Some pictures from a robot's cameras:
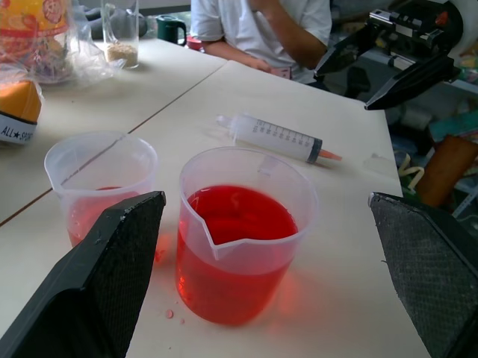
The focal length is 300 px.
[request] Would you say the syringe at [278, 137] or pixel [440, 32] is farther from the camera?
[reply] The syringe at [278, 137]
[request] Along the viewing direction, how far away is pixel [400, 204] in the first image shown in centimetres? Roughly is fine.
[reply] 8 cm
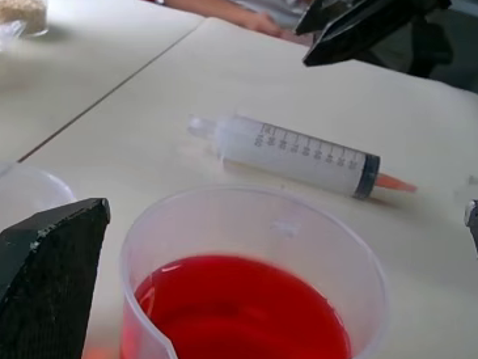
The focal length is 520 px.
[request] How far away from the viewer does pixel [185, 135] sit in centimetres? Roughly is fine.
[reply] 44 cm
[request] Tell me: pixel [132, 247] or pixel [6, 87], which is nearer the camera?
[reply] Pixel [132, 247]
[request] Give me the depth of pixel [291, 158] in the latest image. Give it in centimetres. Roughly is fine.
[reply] 40 cm
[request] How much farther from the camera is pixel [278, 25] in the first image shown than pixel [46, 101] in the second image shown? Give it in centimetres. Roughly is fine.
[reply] 46 cm
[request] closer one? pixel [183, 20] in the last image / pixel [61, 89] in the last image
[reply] Pixel [61, 89] in the last image
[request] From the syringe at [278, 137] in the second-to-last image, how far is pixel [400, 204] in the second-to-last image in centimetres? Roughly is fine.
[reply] 33 cm
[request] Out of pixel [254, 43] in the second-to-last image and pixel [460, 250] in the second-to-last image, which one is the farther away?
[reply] Pixel [254, 43] in the second-to-last image
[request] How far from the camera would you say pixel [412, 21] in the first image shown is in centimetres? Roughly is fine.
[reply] 25 cm
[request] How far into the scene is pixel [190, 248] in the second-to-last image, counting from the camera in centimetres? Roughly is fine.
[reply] 18 cm
